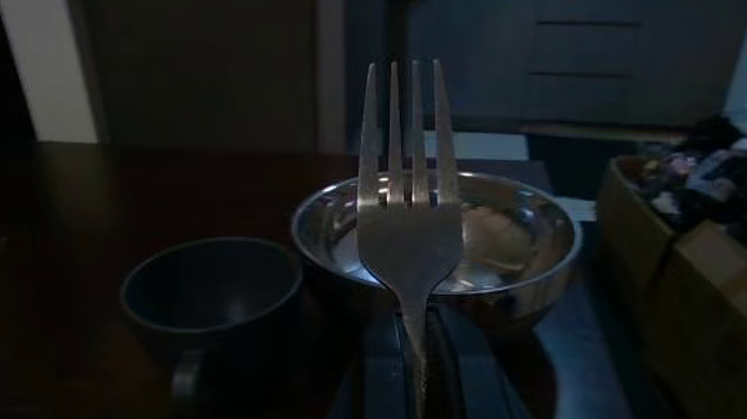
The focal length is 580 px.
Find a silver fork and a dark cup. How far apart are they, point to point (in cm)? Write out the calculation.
Silver fork: at (411, 244), depth ≈ 12.4 cm
Dark cup: at (210, 306), depth ≈ 35.1 cm
Offset in the image plane ≈ 10.4 cm
Depth offset = 35.1 - 12.4 = 22.7 cm
Total distance = √(offset in the image plane² + depth offset²) = √(10.4² + 22.7²) = 25.0 cm
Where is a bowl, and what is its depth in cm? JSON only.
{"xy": [522, 239], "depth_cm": 37.4}
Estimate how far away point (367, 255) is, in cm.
12.4
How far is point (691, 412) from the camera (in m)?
1.102
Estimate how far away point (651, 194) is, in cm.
132.0
